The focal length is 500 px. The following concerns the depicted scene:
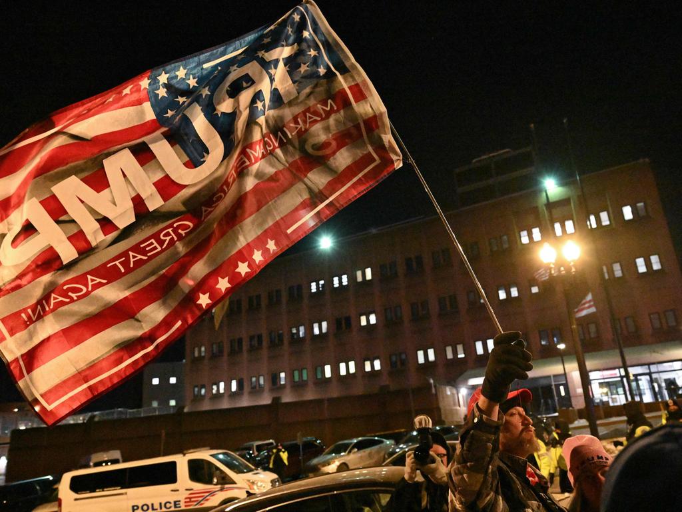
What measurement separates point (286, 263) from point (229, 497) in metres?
44.4

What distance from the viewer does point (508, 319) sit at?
43688 mm

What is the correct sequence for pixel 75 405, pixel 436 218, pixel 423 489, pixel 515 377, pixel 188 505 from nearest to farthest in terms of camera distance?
pixel 515 377 → pixel 75 405 → pixel 423 489 → pixel 188 505 → pixel 436 218

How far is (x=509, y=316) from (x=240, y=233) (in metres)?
43.0

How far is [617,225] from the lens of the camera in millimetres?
41438

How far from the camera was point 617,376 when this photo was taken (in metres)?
38.2

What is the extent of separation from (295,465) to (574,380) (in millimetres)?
24139

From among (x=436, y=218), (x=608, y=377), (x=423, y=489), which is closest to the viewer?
(x=423, y=489)

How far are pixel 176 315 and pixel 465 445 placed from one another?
2.21 m

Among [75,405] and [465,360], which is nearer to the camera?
[75,405]

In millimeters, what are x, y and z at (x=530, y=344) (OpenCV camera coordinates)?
(15764, 7342, 41906)

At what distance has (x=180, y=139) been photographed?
12.3 feet

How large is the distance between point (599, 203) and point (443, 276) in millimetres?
14733

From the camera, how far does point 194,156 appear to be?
12.3ft

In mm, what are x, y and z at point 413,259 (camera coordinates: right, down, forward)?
(7221, 363, 49875)

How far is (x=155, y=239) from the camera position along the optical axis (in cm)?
354

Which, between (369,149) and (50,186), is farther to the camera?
(369,149)

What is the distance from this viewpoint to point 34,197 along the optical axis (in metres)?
3.35

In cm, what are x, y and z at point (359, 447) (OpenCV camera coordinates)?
(80, 808, 2133)

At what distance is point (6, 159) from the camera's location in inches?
134

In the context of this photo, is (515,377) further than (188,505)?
No

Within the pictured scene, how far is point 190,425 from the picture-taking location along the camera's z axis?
3584cm

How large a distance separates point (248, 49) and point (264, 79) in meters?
0.28
